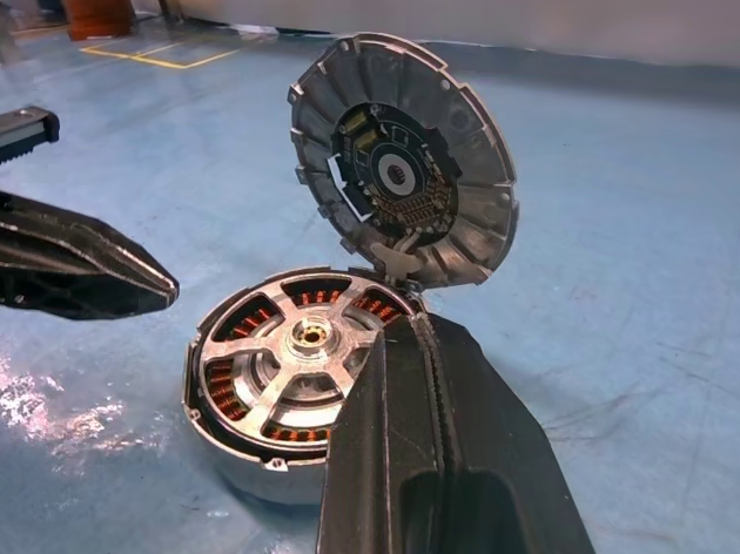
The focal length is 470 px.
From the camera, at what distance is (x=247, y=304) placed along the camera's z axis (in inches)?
7.56

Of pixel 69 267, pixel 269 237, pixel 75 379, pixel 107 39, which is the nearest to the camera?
pixel 69 267

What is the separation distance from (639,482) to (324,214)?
15.2 cm

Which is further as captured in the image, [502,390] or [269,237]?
[269,237]

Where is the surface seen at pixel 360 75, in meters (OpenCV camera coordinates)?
(-0.003, -0.063, 0.144)

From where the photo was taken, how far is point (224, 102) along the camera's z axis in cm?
50.0

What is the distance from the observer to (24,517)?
0.535ft

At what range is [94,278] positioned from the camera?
144 mm

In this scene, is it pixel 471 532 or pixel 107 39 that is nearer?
pixel 471 532

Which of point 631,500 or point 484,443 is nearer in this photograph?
point 484,443

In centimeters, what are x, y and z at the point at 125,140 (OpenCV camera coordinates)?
(-23.3, -13.0, 43.4)

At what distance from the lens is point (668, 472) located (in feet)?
0.523

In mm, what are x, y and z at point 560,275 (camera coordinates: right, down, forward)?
(99, -1, 242)

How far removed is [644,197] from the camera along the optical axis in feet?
0.950

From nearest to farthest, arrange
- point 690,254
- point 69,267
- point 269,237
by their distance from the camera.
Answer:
point 69,267 < point 690,254 < point 269,237

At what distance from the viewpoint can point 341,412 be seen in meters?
0.072

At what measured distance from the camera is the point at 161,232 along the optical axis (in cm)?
30.3

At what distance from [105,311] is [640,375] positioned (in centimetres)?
20.4

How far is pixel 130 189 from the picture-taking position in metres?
0.354

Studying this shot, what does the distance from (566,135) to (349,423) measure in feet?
1.179

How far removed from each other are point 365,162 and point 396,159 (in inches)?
0.62

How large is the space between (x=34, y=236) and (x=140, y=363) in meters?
0.091

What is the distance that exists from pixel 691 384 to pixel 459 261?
0.355ft
